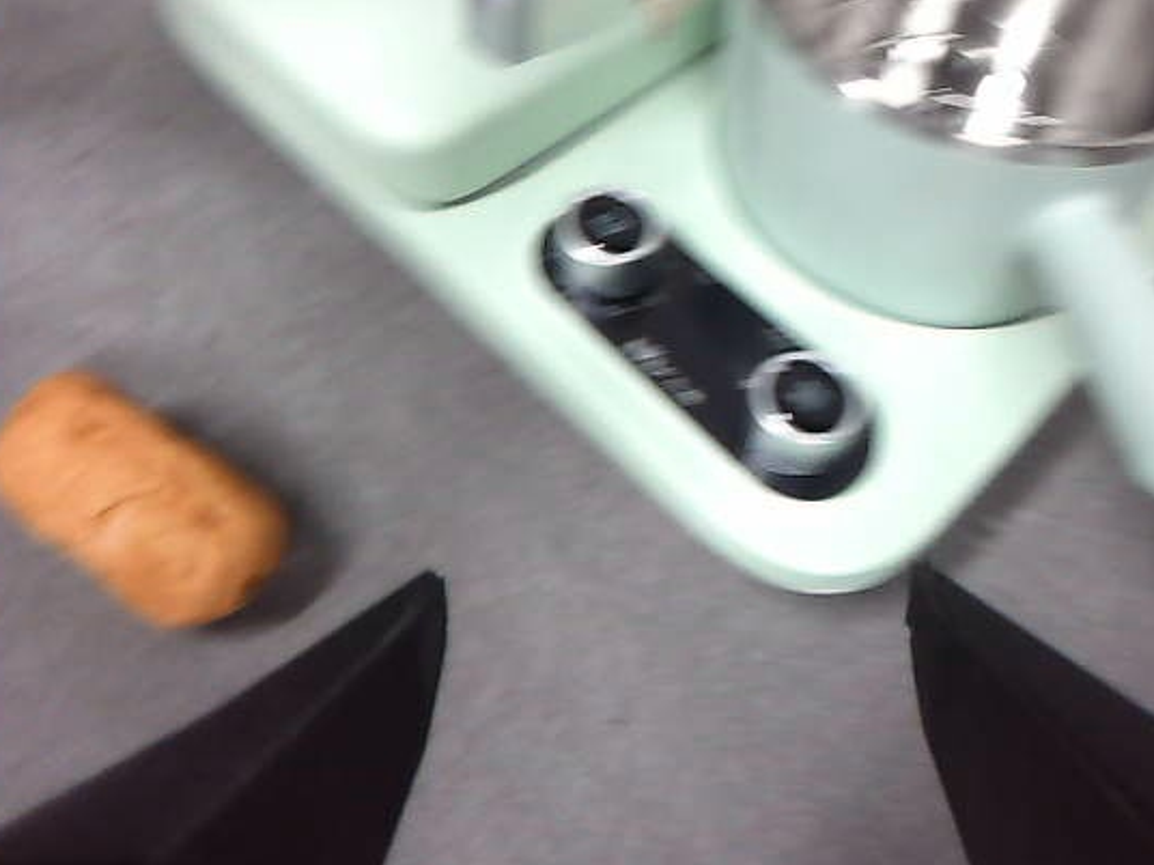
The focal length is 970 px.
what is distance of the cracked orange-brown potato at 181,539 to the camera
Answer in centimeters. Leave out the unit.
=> 27.9
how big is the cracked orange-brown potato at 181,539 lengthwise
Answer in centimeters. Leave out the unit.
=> 9.1
